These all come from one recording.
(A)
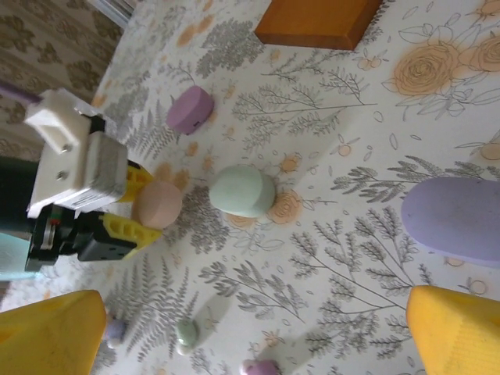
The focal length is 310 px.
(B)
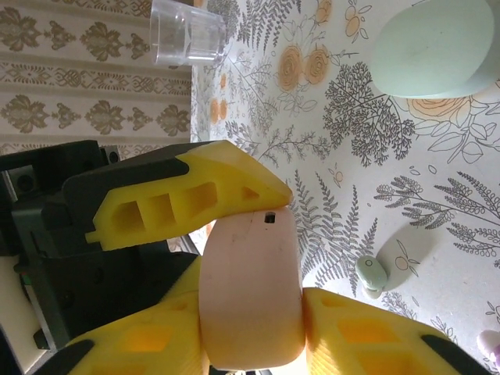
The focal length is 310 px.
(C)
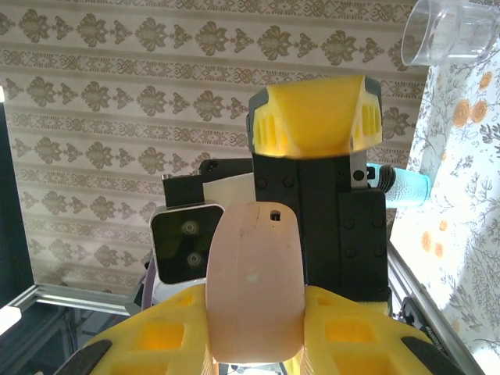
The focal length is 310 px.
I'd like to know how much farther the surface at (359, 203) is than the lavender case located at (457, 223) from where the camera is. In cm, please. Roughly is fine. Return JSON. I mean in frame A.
{"estimate_cm": 6}
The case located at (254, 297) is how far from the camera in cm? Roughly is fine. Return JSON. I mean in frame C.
{"estimate_cm": 8}
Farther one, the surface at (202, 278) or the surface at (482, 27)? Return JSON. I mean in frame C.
{"estimate": "surface at (482, 27)"}
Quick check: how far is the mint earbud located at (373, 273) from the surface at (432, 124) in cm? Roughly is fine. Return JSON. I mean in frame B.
{"estimate_cm": 9}
